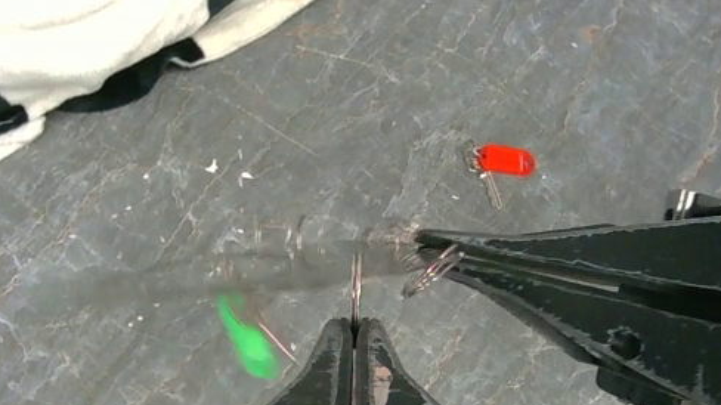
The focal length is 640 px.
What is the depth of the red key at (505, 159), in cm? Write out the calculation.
Physical size: about 5.1 cm
Opposite edges: (475, 156), (536, 163)
Size in pixels = sqrt((536 - 475)^2 + (163 - 156)^2) = 61 px
Depth = focal length * physical size / size in pixels = 640 * 5.1 / 61 = 53.5 cm
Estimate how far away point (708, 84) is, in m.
0.576
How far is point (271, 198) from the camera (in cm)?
46.3
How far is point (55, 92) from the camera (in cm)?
40.6
